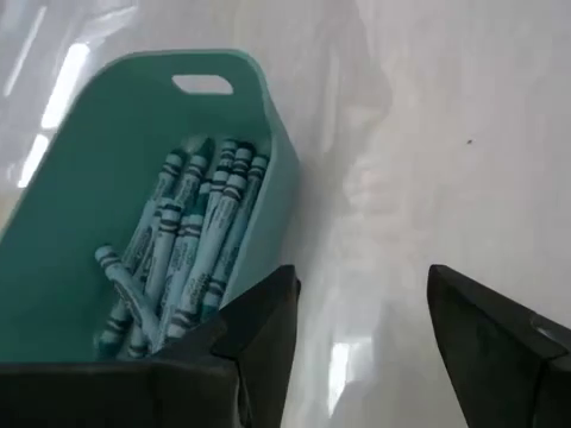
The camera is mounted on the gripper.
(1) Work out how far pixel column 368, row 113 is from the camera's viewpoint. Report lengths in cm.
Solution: Pixel column 368, row 113 sits about 20.2 cm away.
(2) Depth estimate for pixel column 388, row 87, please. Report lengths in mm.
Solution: About 204 mm.
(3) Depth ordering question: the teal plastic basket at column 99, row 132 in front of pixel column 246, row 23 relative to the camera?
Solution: Yes.
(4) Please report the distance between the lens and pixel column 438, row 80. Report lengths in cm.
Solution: Maybe 19.2 cm.
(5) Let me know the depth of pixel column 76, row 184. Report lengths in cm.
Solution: Looks like 19.3 cm.
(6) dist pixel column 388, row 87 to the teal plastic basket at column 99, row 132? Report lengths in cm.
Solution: About 14.9 cm apart.
